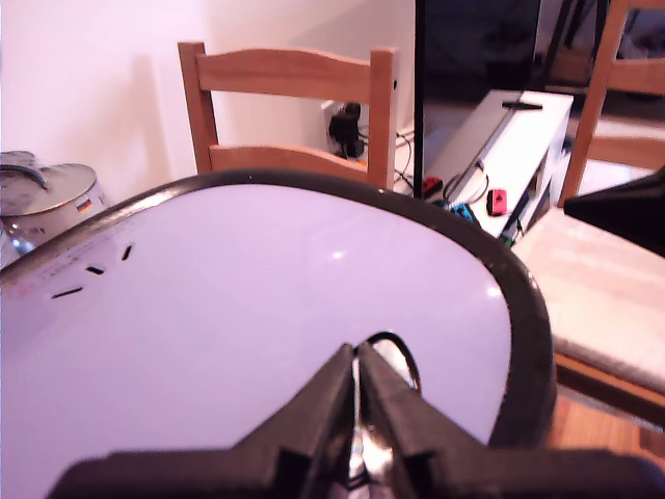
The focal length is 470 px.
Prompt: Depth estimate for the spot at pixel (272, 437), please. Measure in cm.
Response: About 8.3 cm.

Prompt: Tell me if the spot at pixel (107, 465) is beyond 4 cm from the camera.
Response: yes

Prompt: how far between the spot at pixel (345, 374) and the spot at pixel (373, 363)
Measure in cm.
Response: ~1.0 cm

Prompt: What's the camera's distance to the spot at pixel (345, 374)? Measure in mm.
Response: Roughly 109 mm.

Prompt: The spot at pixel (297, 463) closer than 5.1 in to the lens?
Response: yes

